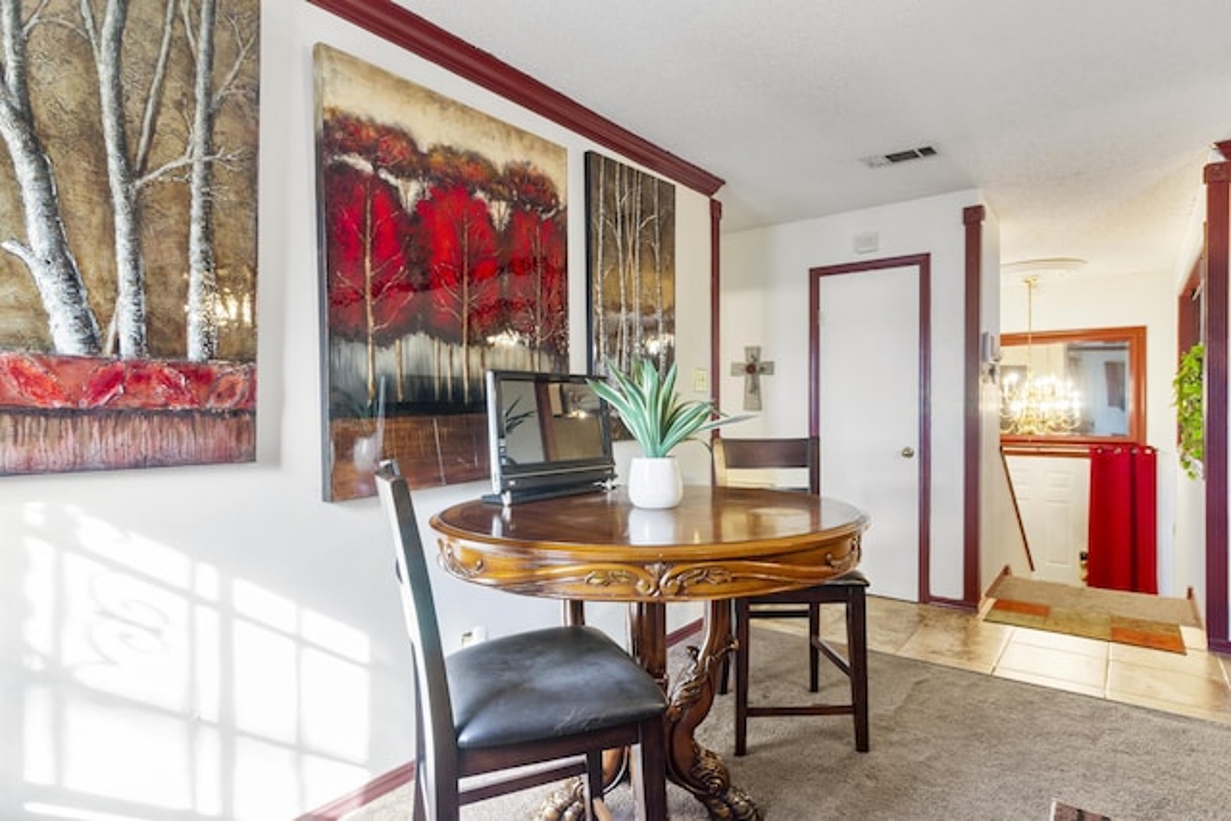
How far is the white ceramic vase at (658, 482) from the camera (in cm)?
182.4
